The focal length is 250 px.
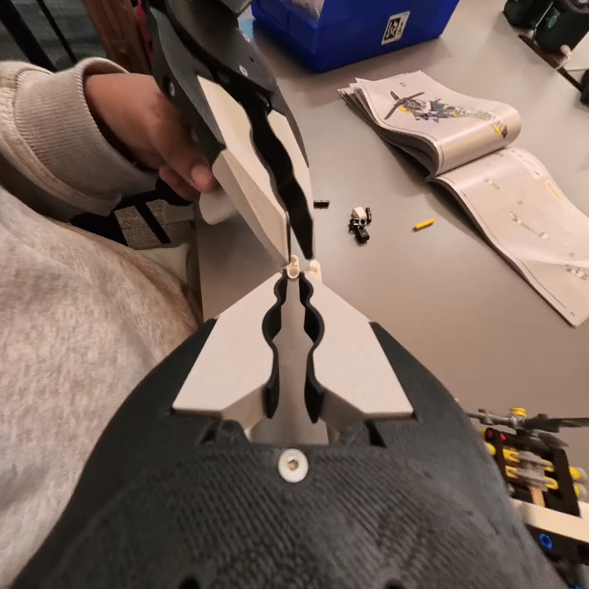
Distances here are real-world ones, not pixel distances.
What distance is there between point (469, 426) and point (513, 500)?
0.115 m

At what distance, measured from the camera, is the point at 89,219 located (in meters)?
0.313

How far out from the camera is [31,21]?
172.8 cm

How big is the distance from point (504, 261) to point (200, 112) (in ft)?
0.924

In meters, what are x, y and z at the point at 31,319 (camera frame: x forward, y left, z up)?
(0.125, 0.133, -0.013)

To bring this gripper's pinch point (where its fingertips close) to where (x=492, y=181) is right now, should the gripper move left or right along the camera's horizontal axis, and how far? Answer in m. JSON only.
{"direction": "right", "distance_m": 0.210}

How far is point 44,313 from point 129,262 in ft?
0.337

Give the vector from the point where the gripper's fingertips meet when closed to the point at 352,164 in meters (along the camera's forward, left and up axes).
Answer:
(0.128, -0.066, 0.133)

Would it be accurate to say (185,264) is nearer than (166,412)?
No

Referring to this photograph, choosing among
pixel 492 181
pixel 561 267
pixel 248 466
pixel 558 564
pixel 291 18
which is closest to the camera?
pixel 248 466

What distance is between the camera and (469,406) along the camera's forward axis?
0.182 m

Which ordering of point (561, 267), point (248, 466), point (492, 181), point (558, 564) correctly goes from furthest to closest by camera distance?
1. point (492, 181)
2. point (561, 267)
3. point (558, 564)
4. point (248, 466)

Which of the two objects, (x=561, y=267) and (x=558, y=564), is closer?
(x=558, y=564)

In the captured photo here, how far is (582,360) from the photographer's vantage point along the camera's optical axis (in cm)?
20.2

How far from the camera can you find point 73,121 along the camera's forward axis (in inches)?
6.88

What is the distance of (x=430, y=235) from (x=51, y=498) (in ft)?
1.033

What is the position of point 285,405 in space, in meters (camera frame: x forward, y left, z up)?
(0.175, 0.006, -0.079)

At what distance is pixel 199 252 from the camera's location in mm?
221

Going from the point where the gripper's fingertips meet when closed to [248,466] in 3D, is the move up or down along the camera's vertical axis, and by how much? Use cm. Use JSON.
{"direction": "down", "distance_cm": 4.9}

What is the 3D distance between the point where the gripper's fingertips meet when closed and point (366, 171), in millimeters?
193

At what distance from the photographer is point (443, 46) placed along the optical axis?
410 mm

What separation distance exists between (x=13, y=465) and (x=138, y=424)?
9.8 centimetres

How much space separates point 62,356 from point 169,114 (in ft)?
0.488

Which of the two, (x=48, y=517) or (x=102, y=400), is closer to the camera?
(x=48, y=517)

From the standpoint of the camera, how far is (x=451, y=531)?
42 mm

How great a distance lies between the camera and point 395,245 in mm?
239

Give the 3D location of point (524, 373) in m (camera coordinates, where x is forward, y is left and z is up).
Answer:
(0.195, -0.181, -0.062)
